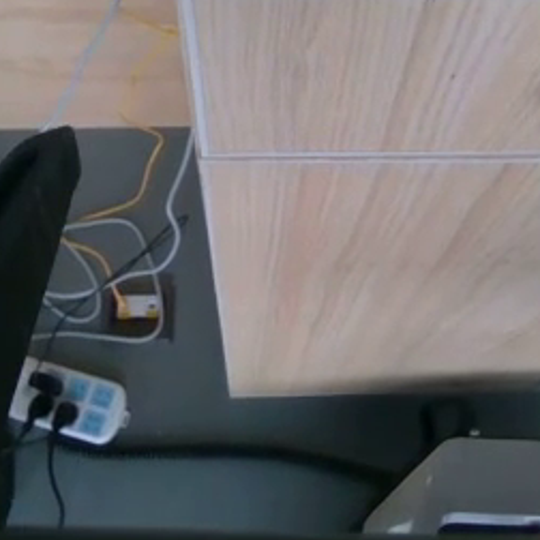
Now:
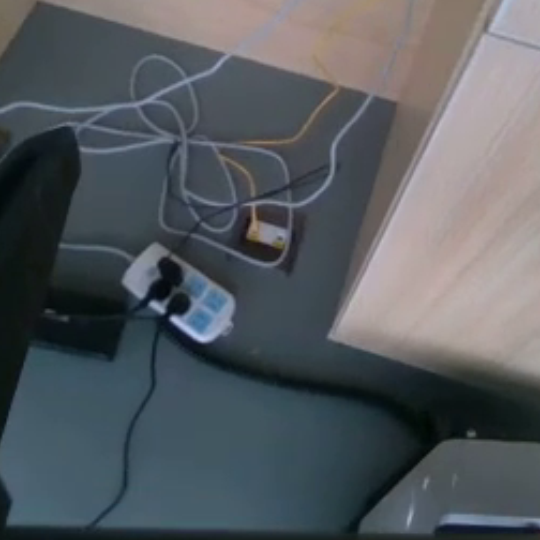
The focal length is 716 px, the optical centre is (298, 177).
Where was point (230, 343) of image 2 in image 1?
[132, 434]
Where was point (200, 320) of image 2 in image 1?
[93, 422]
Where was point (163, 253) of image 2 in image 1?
[34, 366]
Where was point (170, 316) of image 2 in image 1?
[60, 429]
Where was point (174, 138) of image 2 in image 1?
hidden
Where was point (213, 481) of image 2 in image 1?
out of view
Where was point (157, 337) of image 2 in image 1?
[51, 455]
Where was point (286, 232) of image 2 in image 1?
[156, 298]
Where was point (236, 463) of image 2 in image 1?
out of view
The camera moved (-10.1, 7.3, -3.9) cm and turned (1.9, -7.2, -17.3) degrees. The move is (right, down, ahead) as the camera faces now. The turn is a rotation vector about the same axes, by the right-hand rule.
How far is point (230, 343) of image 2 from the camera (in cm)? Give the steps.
In image 1: (132, 434)
Lens distortion: small
Corrected for the turn = (132, 434) rotated by (-1.9, 7.2, 17.3) degrees = (151, 406)
Disparity in x = 151 - 230 = -79 px
Pixels from centre = 151 - 298 = -147 px
Depth = (focal length · move right - pixels from centre · move ahead) / disparity = (716 · (-10.1) - (-147) · (-3.9)) / (-79) = (-7231.6 - 573.3) / (-79) = -7804.9 / (-79) = 98.8 cm
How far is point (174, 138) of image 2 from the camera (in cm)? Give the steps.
In image 1: hidden, so can't triangulate
Depth ≈ 107.6 cm
